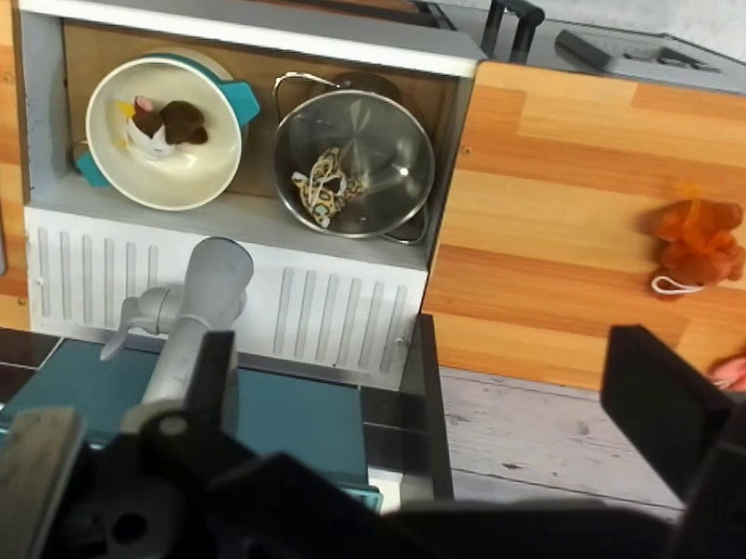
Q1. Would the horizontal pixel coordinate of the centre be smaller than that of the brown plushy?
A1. no

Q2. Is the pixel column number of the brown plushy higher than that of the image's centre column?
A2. no

